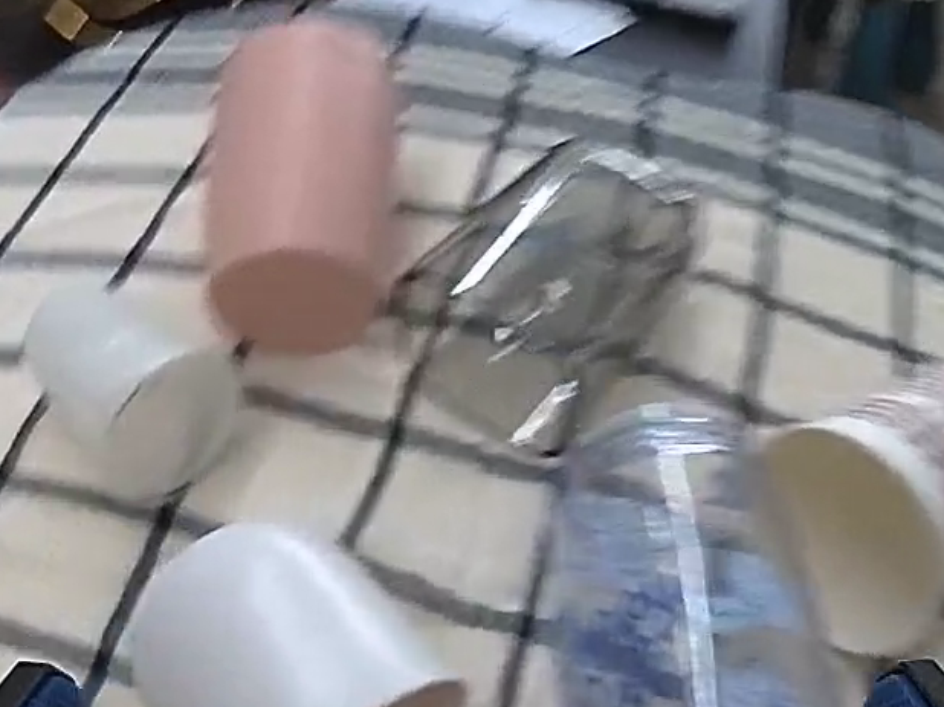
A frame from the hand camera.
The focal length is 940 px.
Prompt: When adding a border on one side to centre the pink tumbler, which side is left without a border, left or right?
[a] right
[b] left
Response: a

Prompt: Would a camera move just long enough to touch the white cup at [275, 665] be too short to touch the pink tumbler?
[a] no
[b] yes
Response: b

Prompt: Which side of the pink tumbler do I nudge, right or left, so it ends up closer to the middle of the image?
[a] left
[b] right
Response: a

Prompt: Suppose the image is mirrored top-to-bottom; is the pink tumbler then positioned lower in it than the white cup?
[a] yes
[b] no
Response: a

Prompt: If this image were a map with north pointing down, which of the pink tumbler or the white cup would lie further north?
[a] the white cup
[b] the pink tumbler
Response: a

Prompt: With 12 o'clock as straight ahead, which is closer to the direction of the white cup for a viewer in front of the camera looking back at it: 9 o'clock or 3 o'clock?
[a] 3 o'clock
[b] 9 o'clock
Response: a

